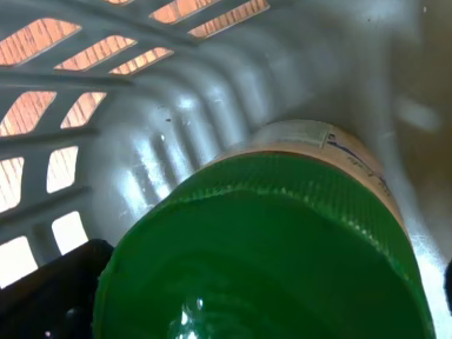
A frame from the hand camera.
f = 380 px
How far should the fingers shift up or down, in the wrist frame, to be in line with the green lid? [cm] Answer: 2.3 up
